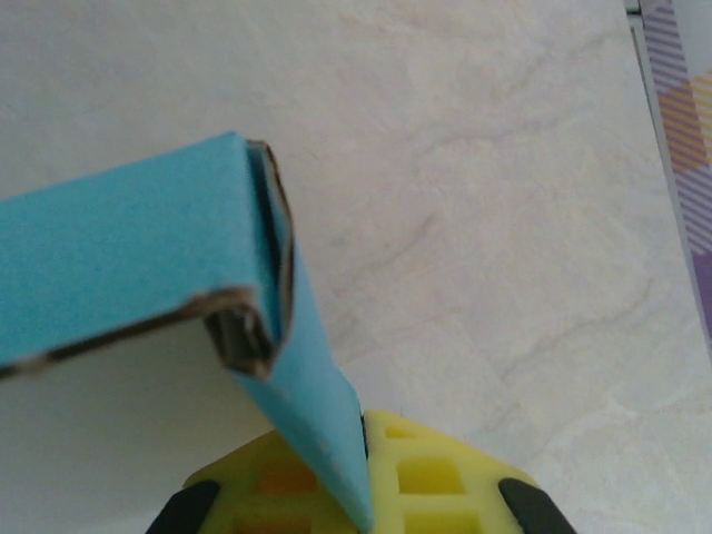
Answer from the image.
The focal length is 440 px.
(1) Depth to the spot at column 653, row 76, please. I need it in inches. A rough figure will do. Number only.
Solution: 18
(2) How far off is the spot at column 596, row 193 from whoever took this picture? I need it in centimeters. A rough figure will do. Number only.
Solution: 36
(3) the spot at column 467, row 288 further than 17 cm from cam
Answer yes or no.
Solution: Yes.
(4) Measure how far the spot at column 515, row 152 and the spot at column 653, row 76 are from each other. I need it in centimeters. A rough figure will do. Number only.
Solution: 24
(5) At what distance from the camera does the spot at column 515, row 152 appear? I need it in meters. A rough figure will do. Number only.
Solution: 0.35
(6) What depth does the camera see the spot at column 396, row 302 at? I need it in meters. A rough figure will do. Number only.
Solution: 0.30
